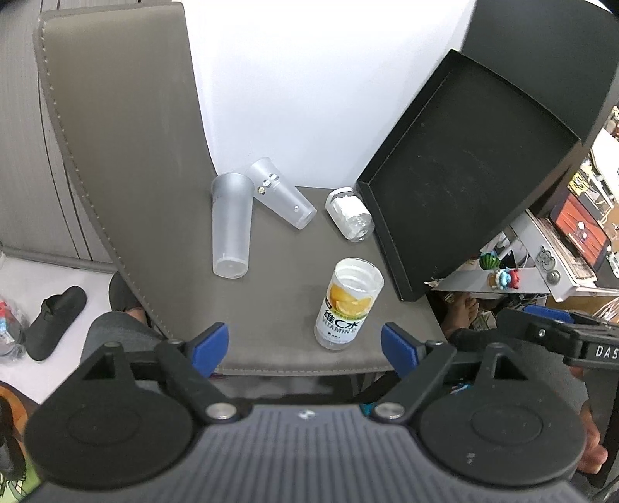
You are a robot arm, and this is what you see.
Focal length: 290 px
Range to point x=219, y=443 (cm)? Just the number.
4.9
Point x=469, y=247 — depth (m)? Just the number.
0.441
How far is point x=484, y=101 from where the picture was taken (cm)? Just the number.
41.6
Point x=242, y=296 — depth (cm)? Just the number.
45.9
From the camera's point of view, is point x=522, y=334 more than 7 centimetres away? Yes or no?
yes
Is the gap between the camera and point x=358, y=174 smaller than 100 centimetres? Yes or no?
yes
